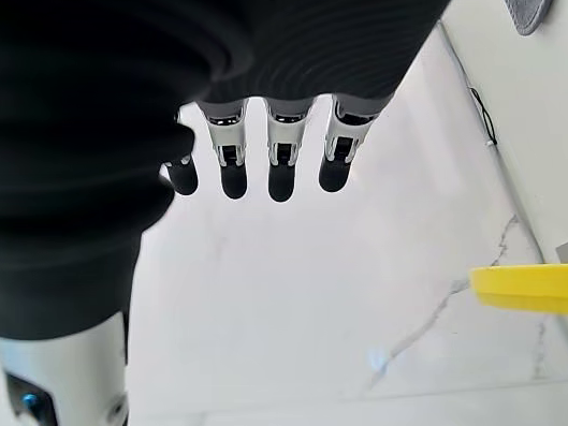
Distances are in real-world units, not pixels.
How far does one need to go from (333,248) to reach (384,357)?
0.687 feet

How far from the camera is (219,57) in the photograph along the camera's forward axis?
2.62 inches

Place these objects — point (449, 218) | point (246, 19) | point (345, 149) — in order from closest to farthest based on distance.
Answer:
point (246, 19) < point (345, 149) < point (449, 218)

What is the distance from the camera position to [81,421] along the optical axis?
0.06 m

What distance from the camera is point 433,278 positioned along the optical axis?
0.60 m

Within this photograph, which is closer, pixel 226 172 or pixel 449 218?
pixel 226 172

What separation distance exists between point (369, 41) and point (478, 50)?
0.59 m

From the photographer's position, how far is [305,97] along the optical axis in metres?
0.09

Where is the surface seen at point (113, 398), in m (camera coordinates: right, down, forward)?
(-0.036, 0.040, 0.067)

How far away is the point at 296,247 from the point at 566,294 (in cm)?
50.4

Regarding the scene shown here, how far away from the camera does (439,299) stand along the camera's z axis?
1.923 feet

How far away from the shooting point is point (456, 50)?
69.0 cm

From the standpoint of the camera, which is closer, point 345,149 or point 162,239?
point 345,149

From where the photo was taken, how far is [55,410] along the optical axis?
5.6 centimetres

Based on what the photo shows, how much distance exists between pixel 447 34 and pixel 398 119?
0.17 m

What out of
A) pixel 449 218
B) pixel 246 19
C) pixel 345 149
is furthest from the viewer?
pixel 449 218

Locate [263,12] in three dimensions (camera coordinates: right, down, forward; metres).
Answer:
(-0.004, -0.036, 0.063)

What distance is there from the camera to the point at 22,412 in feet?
0.20

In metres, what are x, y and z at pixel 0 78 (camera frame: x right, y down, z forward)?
(-0.035, -0.017, 0.040)

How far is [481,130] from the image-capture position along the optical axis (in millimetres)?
621

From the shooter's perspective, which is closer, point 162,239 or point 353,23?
point 353,23

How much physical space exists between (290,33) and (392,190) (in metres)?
0.62
